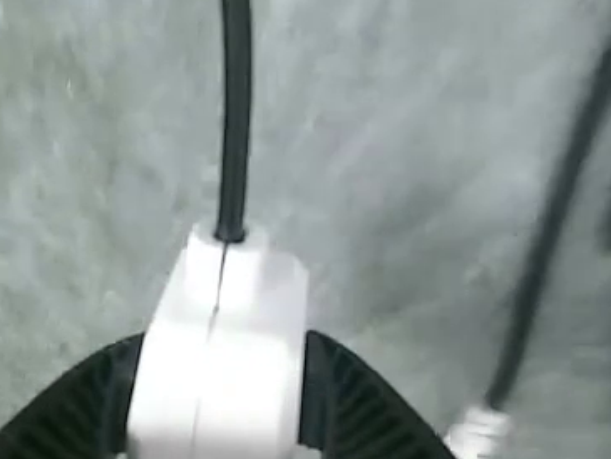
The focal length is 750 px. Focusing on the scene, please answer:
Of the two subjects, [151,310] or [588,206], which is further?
[151,310]

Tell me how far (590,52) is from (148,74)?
0.089 metres

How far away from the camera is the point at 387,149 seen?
0.542ft

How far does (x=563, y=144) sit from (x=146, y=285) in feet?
0.336

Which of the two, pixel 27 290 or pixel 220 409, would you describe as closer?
pixel 220 409

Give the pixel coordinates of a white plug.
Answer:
(218, 305)

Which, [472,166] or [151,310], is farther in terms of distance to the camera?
[151,310]

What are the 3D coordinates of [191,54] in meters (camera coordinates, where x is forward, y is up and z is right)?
(0.156, 0.036, -0.024)

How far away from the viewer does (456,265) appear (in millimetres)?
180

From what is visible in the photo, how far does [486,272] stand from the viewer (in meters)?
0.180

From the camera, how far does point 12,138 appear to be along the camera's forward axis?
16.8cm

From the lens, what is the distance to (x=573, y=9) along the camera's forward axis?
148mm

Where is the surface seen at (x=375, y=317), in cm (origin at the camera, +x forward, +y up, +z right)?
(18.9, -2.2, 1.7)

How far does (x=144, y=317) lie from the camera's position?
0.192m

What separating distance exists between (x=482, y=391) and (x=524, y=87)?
8.3 cm

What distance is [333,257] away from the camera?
18.0 centimetres

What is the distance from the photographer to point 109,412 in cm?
10.7

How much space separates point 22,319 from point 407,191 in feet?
0.344
